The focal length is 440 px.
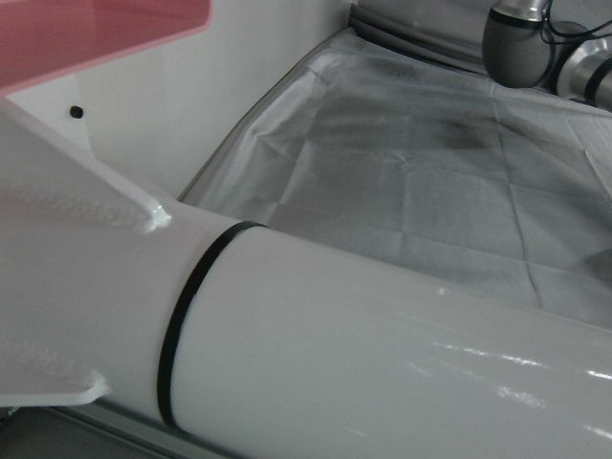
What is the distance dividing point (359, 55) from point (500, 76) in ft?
1.410

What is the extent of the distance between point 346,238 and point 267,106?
12.30 inches

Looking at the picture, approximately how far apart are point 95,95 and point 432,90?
86.1 centimetres

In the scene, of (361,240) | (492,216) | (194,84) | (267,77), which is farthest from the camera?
(267,77)

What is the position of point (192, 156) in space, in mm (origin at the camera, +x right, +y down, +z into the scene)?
(-157, -100, 602)

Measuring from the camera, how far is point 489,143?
896mm

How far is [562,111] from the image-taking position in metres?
1.090

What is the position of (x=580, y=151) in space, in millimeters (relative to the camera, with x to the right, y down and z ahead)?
(581, -165, 934)

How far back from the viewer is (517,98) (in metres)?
1.105

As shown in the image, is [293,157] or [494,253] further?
[293,157]

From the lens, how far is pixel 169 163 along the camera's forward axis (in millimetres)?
547

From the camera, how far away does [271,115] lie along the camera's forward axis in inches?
31.32

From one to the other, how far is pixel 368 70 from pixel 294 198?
1.891 feet

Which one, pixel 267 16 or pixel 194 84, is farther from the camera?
pixel 267 16

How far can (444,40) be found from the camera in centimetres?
124.1

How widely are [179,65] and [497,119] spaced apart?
0.759 metres

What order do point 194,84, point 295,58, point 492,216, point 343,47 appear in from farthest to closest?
point 343,47 → point 295,58 → point 492,216 → point 194,84

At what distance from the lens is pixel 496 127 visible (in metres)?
0.961

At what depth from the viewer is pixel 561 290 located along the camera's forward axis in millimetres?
602

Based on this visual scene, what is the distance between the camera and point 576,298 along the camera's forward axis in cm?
59.3

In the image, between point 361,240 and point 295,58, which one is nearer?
point 361,240

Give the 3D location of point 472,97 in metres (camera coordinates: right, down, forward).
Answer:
(0.402, -0.322, 1.071)

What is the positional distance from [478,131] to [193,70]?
2.093ft
